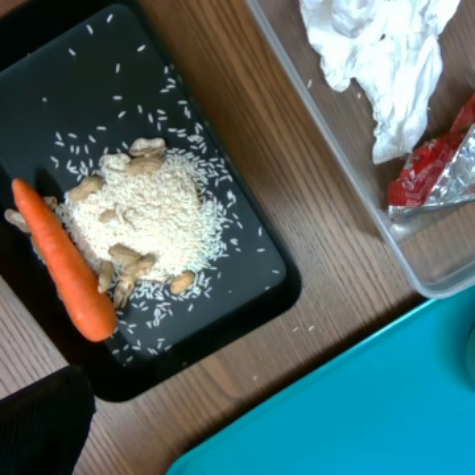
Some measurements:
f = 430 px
Relative to the carrot, is steering to the right a move toward or away from it?
(A) toward (B) away from
Answer:
(B) away from
If your eyes travel down the frame, which of the foil wrapper or the carrot is the final one they meet?
(A) the foil wrapper (B) the carrot
Answer:
(B) the carrot
If someone named the wrong side of the foil wrapper for the carrot from the camera's view, which side would the error say: right or left?
(A) right (B) left
Answer:
(A) right
Should a planner that only sees the right half of the picture be able to grasp the teal tray at pixel (381, 414)?
(A) no (B) yes
Answer:
(B) yes
To push the foil wrapper off the nearer of the photo's left and right edges, which side of it do I poke, right or left?
(A) right (B) left
Answer:
(B) left
In a horizontally flipped, selfie-style version of this photo, is the teal tray at pixel (381, 414) on the right or left?
(A) right (B) left
Answer:
(B) left
